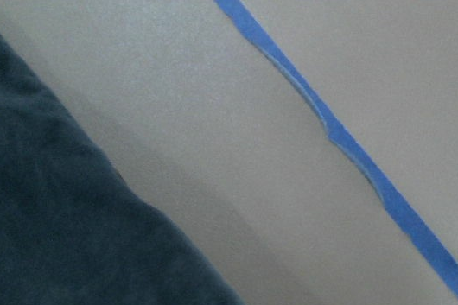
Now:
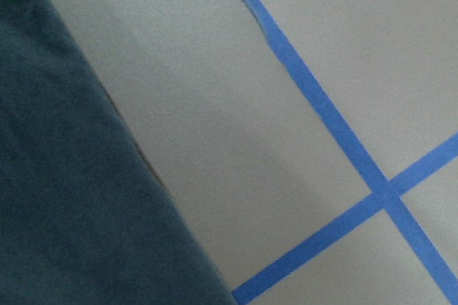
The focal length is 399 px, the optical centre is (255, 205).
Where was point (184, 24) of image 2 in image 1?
[282, 186]
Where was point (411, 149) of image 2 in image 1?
out of view
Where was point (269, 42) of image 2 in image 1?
[383, 204]
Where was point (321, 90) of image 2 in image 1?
[451, 259]
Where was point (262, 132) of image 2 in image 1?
out of view
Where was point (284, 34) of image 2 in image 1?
[401, 195]
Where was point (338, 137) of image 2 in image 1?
out of view
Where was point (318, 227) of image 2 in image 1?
out of view
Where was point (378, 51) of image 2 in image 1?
out of view
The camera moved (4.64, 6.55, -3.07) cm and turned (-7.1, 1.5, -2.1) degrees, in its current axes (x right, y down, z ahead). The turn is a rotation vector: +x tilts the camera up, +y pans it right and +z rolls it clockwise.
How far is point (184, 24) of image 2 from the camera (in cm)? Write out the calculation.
In image 1: (282, 186)
Lens distortion: small
Corrected for the turn = (282, 186) rotated by (7.1, -1.5, 2.1) degrees = (273, 137)
Parallax in y = 137 - 24 = 113 px
Pixels from centre = 137 - 205 = -68 px
Depth = (focal length · move down - pixels from centre · move ahead) / parallax = (399 · 6.55 - (-68) · (-3.07)) / 113 = (2613.45 - 208.76) / 113 = 2404.69 / 113 = 21.3 cm
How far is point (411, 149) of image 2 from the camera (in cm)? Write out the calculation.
In image 1: out of view, so can't triangulate
Estimated depth ≈ 20.9 cm
